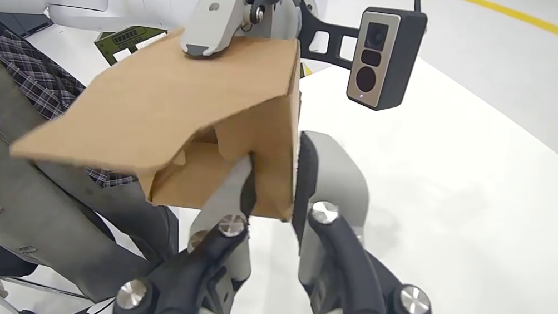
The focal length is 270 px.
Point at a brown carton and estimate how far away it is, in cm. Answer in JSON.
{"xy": [164, 116], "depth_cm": 9.4}
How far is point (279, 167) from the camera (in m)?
0.131
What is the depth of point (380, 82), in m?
0.185
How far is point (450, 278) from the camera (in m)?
0.306
